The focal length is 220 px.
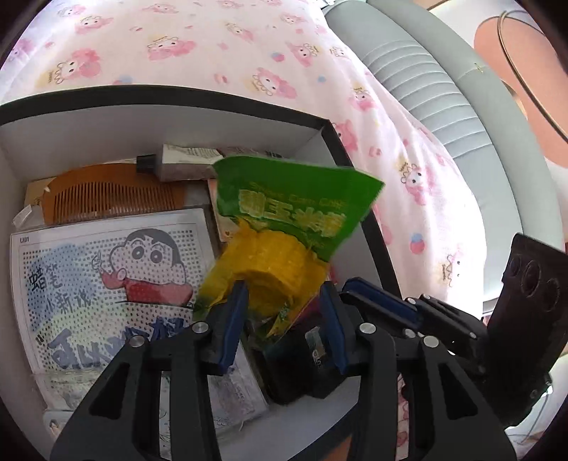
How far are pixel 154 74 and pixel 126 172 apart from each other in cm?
14.0

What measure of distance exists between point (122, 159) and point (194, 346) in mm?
138

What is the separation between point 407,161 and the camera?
339mm

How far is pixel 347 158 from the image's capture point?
18.1cm

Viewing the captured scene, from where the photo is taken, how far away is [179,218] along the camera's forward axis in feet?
0.46

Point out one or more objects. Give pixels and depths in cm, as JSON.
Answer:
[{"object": "grey padded headboard", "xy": [443, 106], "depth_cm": 46.6}, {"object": "black-rimmed white box", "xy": [249, 131], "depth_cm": 15.5}, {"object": "cartoon bead sheet", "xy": [106, 283], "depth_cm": 9.6}, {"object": "wooden comb", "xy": [110, 195], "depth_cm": 11.2}, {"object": "tube", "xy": [181, 161], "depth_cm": 13.2}]

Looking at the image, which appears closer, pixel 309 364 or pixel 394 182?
pixel 309 364

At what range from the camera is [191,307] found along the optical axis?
0.13m

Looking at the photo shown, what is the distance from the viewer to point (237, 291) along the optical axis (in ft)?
0.34

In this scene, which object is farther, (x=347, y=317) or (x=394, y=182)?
(x=394, y=182)

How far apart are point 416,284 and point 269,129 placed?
0.29m

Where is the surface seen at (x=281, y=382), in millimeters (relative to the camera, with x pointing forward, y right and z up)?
(137, -1, -112)

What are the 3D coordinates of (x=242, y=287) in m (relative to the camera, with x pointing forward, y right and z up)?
(0.107, -0.020, -0.027)

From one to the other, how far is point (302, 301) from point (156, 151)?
0.14 meters

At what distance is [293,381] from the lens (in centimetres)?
14.2

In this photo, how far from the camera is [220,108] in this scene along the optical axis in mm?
123

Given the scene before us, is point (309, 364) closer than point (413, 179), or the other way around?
point (309, 364)

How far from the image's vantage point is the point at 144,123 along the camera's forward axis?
104mm
